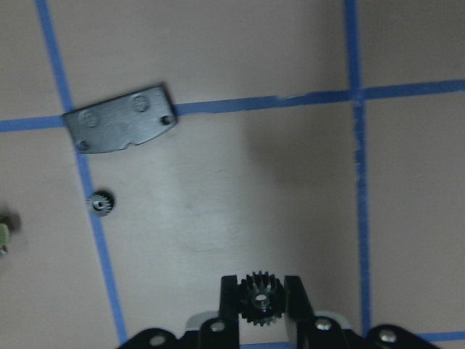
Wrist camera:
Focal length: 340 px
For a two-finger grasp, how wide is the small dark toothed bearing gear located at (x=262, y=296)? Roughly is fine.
19 millimeters
